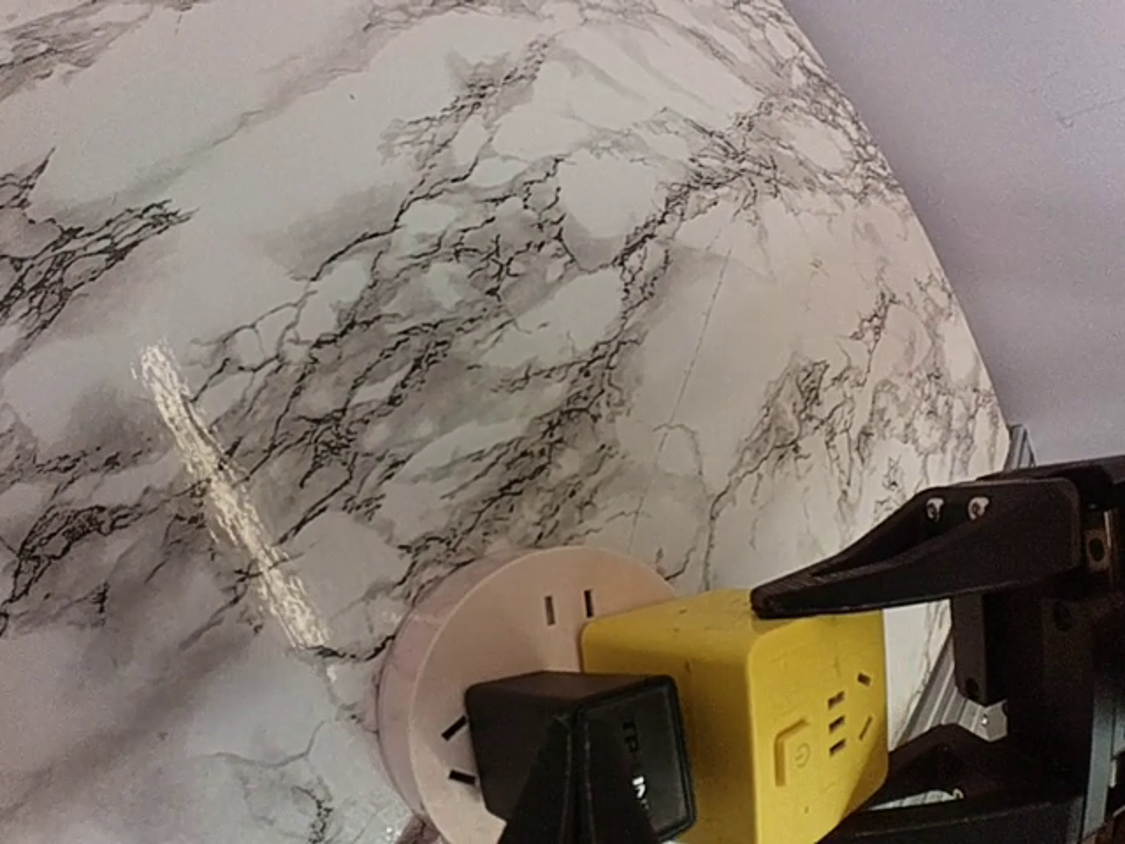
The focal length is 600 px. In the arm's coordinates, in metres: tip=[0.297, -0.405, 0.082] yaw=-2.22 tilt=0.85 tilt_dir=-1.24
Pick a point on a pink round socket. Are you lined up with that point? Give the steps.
Pink round socket: pixel (505, 616)
Where the gripper would land if it went straight down: (504, 711)
Offset right in the image ~ 0.011 m
Offset up in the image ~ 0.020 m
Image right, in the arm's axes = (cos(yaw), sin(yaw)) = (cos(-2.22), sin(-2.22)) = (-0.605, -0.797)
Image up, in the arm's axes = (-sin(yaw), cos(yaw)) = (0.797, -0.605)
Move = offset right * image right + offset up * image up = 0.011 * (-0.605, -0.797) + 0.020 * (0.797, -0.605) = (0.009, -0.021) m
Goal = tip + move = (0.297, -0.405) + (0.009, -0.021) = (0.306, -0.426) m
Length of the move = sqrt(0.009**2 + (-0.021)**2) = 0.023 m
Lined up (within 0.02 m)? 0.023 >= 0.02, so no
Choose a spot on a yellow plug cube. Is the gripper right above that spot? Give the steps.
Yellow plug cube: pixel (783, 698)
Where the gripper would land if it went straight down: (504, 711)
Offset right in the image ~ 0.046 m
Offset up in the image ~ 0.002 m
Image right, in the arm's axes = (cos(yaw), sin(yaw)) = (cos(-2.22), sin(-2.22)) = (-0.605, -0.797)
Image up, in the arm's axes = (-sin(yaw), cos(yaw)) = (0.797, -0.605)
Move = offset right * image right + offset up * image up = 0.046 * (-0.605, -0.797) + 0.002 * (0.797, -0.605) = (-0.026, -0.038) m
Goal = tip + move = (0.297, -0.405) + (-0.026, -0.038) = (0.271, -0.443) m
Length of the move = sqrt((-0.026)**2 + (-0.038)**2) = 0.046 m
Lined up (within 0.02 m)? 0.046 >= 0.02, so no
